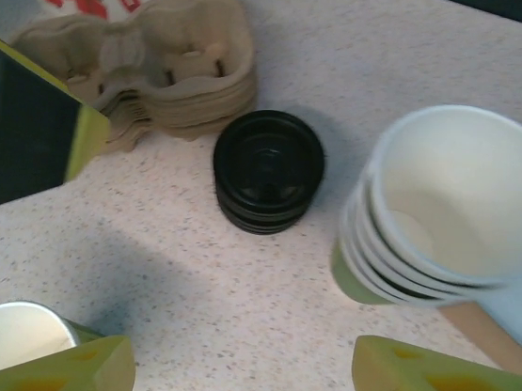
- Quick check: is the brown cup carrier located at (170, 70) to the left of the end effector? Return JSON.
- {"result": true}
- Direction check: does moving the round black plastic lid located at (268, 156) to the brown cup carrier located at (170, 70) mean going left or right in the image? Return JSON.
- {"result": "left"}
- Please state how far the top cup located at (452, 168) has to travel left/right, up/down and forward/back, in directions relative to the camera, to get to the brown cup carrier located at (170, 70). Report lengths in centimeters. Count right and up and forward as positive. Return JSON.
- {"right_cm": -17.5, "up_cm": 10.8, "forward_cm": 14.1}
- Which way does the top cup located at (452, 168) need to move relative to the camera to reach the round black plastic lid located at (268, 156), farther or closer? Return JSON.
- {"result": "farther"}
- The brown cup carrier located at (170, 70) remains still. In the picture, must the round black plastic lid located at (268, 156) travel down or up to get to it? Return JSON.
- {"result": "up"}
